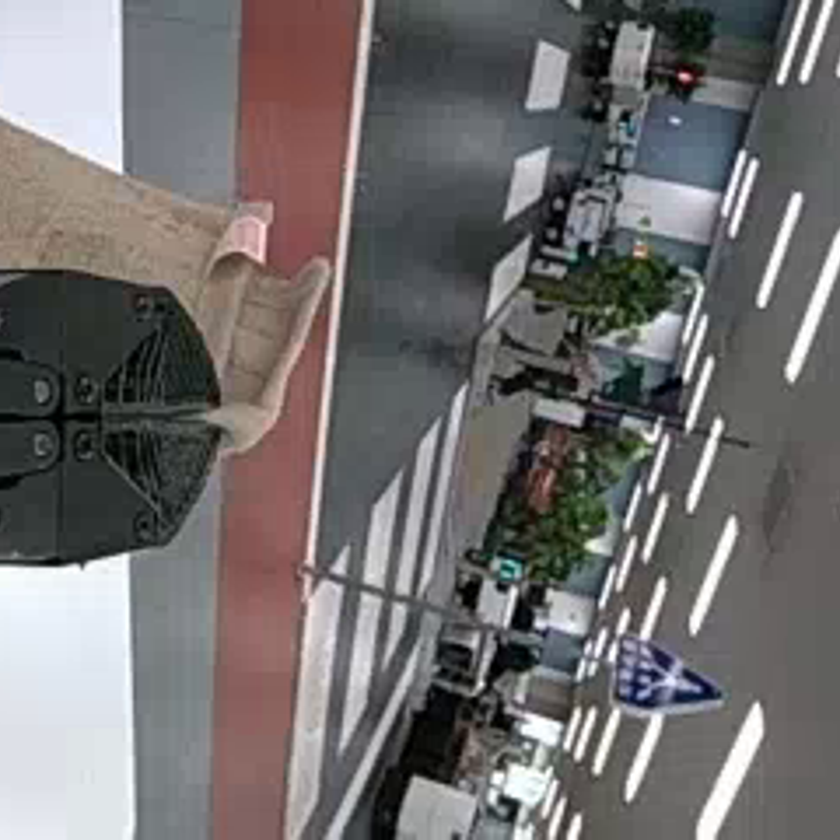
what length is the blue-and-white sign at (656, 687)
Round it. Say it as you would aloud.
forty-five centimetres
